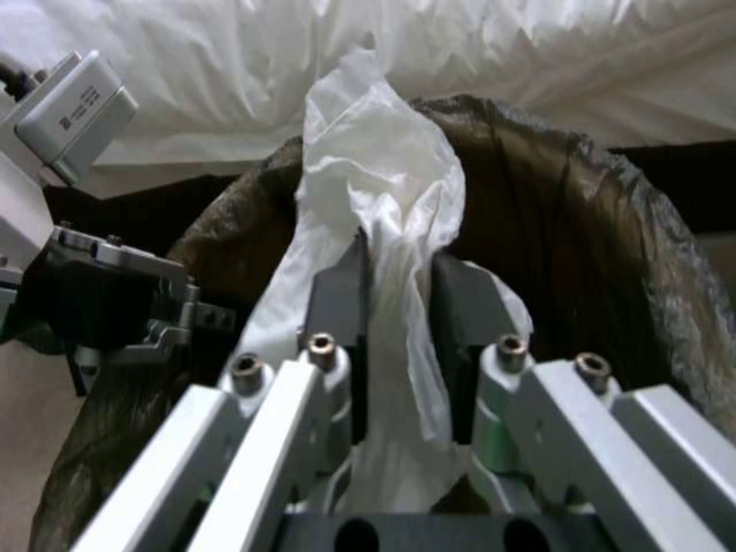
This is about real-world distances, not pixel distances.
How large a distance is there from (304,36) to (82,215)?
390mm

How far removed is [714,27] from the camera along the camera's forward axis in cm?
57.1

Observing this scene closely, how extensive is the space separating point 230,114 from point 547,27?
44.3 centimetres

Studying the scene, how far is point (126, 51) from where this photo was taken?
0.472 metres

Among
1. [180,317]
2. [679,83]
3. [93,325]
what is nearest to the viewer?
[93,325]

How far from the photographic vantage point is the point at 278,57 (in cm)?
50.6

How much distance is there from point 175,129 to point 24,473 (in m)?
0.412

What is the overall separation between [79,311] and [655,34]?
724 mm

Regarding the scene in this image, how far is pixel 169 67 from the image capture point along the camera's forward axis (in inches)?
19.09

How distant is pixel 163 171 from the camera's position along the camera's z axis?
529 millimetres

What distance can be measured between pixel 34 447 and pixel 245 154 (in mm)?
454

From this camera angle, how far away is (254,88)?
0.508 metres

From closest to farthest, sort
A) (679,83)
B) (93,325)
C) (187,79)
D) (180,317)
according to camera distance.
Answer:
(93,325) → (180,317) → (187,79) → (679,83)

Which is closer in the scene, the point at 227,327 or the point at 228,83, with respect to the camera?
the point at 227,327

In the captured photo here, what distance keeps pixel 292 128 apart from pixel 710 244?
2.576 feet

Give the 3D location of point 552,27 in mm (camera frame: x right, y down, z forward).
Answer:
(252, -257, 512)

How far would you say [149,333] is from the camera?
178 millimetres

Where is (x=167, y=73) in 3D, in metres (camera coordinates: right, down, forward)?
(-0.262, -0.198, 0.485)

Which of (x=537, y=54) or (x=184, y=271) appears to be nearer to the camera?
(x=184, y=271)

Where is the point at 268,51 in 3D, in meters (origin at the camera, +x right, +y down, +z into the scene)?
(-0.135, -0.227, 0.504)

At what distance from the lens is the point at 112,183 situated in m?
0.525

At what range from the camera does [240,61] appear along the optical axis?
500 mm
